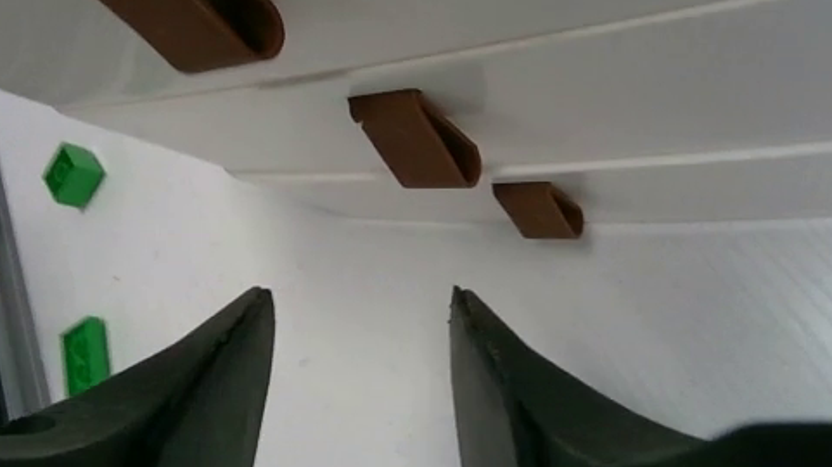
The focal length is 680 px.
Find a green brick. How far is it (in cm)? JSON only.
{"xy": [75, 175], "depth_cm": 45.8}
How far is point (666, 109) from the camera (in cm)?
14.9
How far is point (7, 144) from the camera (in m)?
0.568
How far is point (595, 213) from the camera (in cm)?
24.7
